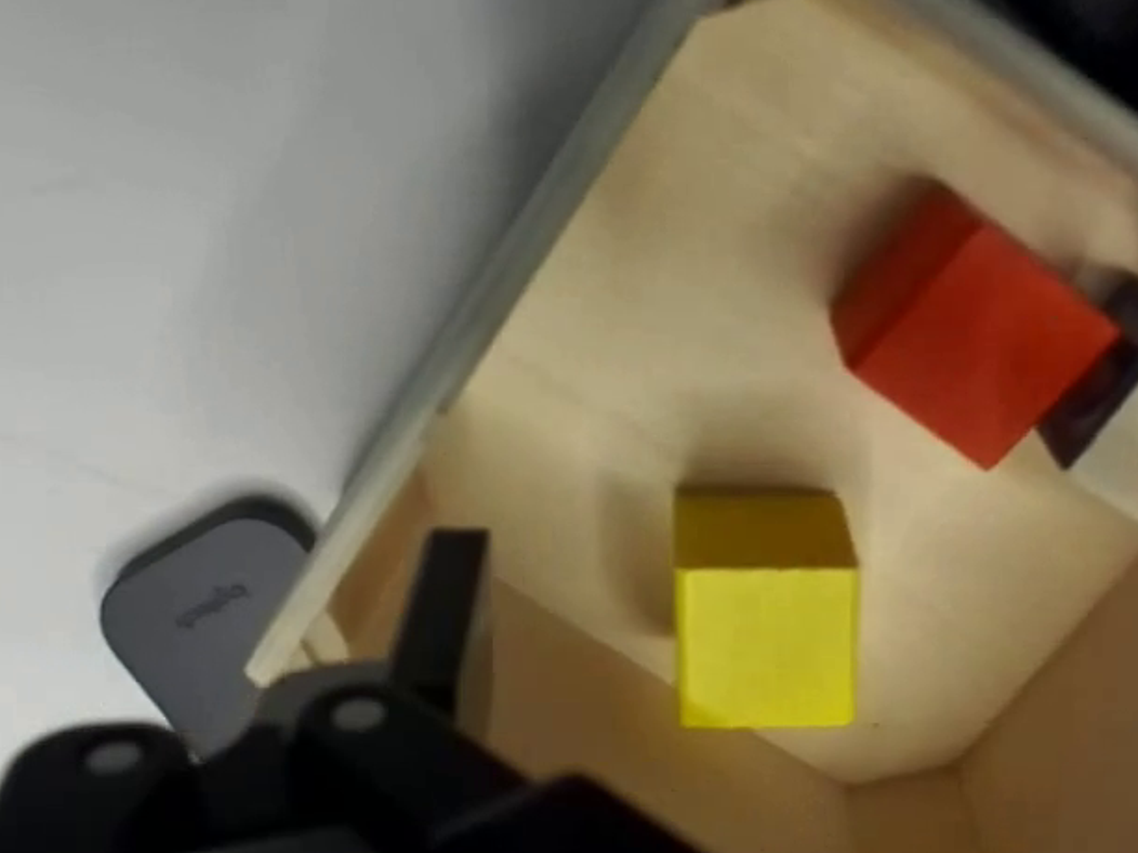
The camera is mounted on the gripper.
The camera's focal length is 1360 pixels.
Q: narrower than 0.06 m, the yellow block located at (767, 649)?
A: yes
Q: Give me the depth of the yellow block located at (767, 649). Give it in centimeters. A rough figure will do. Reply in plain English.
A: Seen from the camera, the yellow block located at (767, 649) lies at a depth of 22 cm.
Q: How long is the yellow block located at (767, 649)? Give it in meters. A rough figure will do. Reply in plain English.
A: A ruler laid along the yellow block located at (767, 649) would read about 0.04 m.
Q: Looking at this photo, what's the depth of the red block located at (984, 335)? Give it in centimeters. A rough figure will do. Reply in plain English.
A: The red block located at (984, 335) is at a depth of 20 cm.
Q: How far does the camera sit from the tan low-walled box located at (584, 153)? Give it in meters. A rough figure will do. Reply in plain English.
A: From the viewpoint of this photo, the tan low-walled box located at (584, 153) is 0.19 m away.
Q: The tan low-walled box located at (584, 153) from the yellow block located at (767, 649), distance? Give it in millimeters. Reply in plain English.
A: From the tan low-walled box located at (584, 153) to the yellow block located at (767, 649) it is 87 mm.
